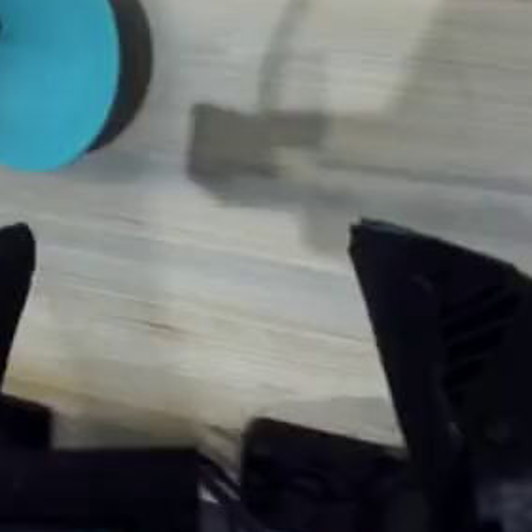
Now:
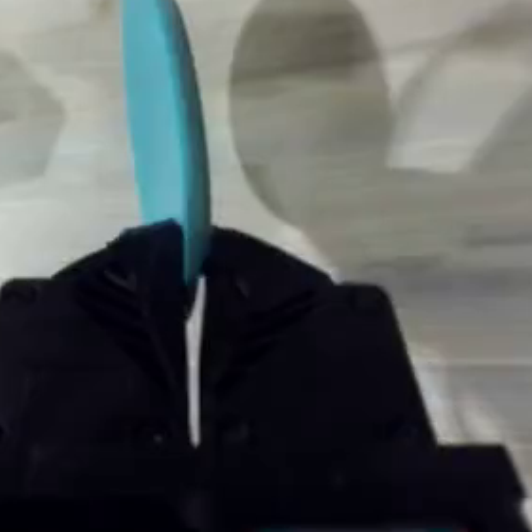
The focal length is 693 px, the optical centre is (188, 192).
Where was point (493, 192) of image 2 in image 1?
[343, 118]
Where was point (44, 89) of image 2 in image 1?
out of view
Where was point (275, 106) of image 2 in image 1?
out of view
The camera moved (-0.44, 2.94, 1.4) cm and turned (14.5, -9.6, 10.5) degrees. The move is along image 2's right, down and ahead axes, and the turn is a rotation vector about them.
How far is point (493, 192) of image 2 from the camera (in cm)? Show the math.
Same point in image 1: (343, 118)
Lens distortion: small
With the camera's turn undone = (343, 118) rotated by (-14.5, 9.6, -10.5) degrees = (470, 255)
Shift in y = 255 - 192 = 63 px
Pixels from centre = 255 - 192 = 63 px
Depth = (focal length * move down - pixels from centre * move ahead) / shift = (693 * 2.94 - 63 * 1.4) / 63 = (2037.42 - 88.2) / 63 = 1949.22 / 63 = 30.9 cm
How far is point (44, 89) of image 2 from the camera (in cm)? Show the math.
Same point in image 1: out of view, so can't triangulate
Depth by eye: about 38.8 cm
